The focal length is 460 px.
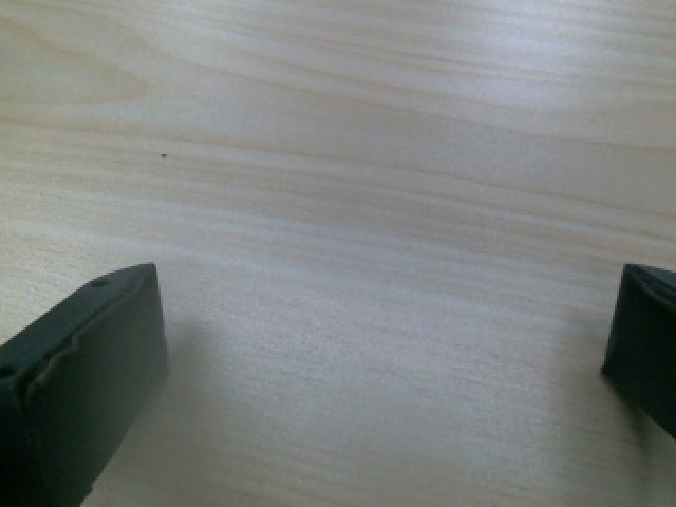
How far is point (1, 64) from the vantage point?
14.0 centimetres

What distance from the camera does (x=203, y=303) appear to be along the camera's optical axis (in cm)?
10.5

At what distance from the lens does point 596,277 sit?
0.349 feet

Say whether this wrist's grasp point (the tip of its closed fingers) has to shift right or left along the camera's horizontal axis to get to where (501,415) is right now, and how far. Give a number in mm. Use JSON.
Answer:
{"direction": "right", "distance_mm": 23}

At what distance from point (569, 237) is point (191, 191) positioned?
9.5cm

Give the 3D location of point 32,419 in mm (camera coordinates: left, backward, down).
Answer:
(36, -54, 20)

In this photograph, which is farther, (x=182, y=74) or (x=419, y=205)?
(x=182, y=74)

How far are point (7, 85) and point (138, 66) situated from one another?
1.51 inches

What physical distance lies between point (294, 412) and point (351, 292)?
0.029 metres

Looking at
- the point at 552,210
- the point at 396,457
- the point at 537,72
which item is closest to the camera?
the point at 396,457

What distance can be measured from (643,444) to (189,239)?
0.108 meters

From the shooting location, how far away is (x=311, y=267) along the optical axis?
109mm

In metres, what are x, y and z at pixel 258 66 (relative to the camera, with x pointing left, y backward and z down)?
(0.024, -0.138, -0.056)

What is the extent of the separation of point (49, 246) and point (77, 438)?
0.067 meters

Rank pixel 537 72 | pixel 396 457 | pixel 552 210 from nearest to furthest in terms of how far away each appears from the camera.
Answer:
pixel 396 457 → pixel 552 210 → pixel 537 72

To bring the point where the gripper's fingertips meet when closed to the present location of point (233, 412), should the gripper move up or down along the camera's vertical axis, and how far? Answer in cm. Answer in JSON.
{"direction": "down", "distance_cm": 2.6}

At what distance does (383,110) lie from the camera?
13.0 centimetres

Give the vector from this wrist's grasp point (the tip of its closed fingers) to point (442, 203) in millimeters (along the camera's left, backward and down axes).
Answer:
(-16, -4, -19)

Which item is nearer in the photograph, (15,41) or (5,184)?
(5,184)

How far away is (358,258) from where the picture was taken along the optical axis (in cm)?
11.0

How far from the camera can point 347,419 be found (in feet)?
0.307

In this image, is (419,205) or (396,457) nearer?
(396,457)

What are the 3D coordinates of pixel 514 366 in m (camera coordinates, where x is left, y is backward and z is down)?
(-0.038, -0.098, 0.024)

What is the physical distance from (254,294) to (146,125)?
0.061m

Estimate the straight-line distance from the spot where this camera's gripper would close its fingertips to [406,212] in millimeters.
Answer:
18

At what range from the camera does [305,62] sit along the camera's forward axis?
139 millimetres

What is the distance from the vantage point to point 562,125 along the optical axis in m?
0.127
